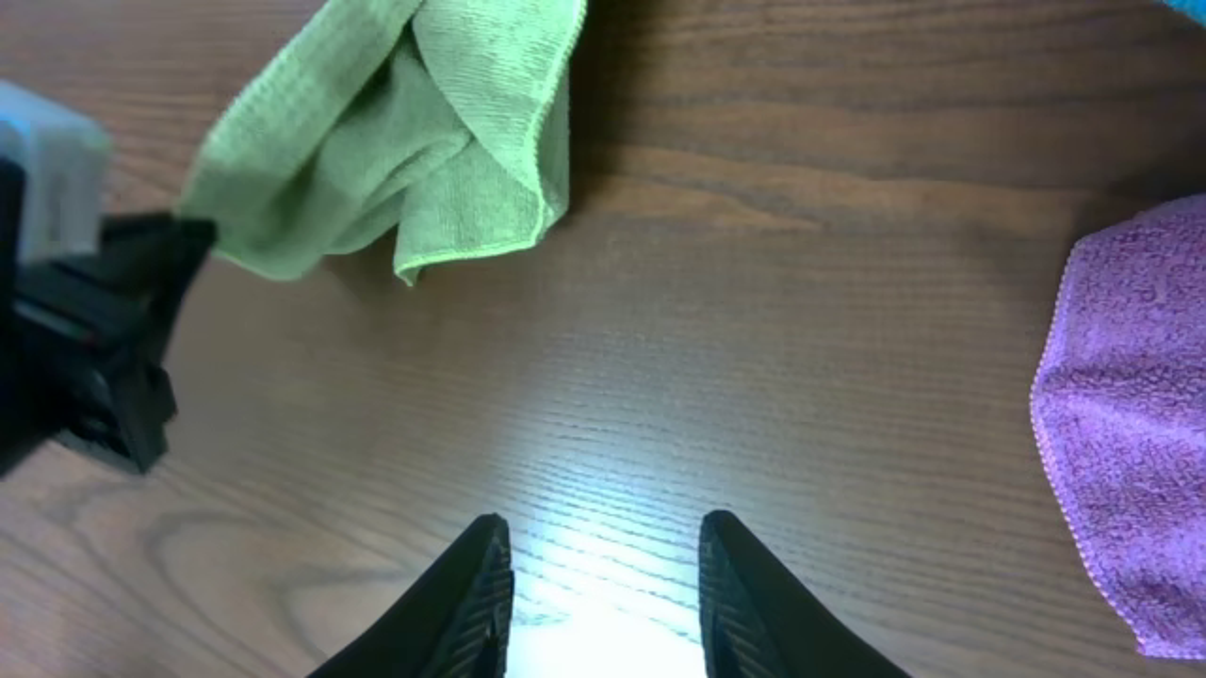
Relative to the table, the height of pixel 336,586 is 0 centimetres.
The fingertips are 16 centimetres off the table.
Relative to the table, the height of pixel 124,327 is 13 centimetres.
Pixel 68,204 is 15 centimetres above the table.
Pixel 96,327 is 13 centimetres above the table.
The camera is 25 centimetres above the table.
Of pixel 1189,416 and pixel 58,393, pixel 1189,416 is lower.
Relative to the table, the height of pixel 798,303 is 0 centimetres.
